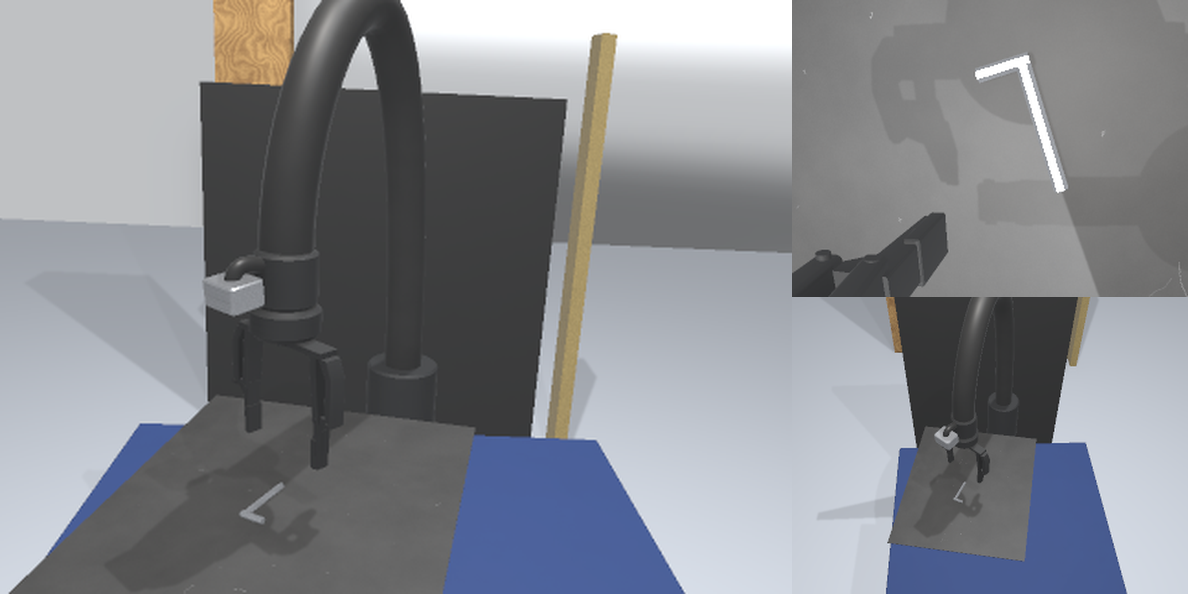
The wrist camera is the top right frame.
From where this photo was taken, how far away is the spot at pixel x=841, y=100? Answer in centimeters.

19.8 cm

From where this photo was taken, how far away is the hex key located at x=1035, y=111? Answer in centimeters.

17.6 cm

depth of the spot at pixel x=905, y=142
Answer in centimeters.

19.5 cm

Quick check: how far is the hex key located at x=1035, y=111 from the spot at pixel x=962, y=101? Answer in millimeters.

32 mm

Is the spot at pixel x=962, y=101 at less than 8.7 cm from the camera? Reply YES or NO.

NO

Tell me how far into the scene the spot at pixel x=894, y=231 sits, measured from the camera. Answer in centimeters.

20.2 cm

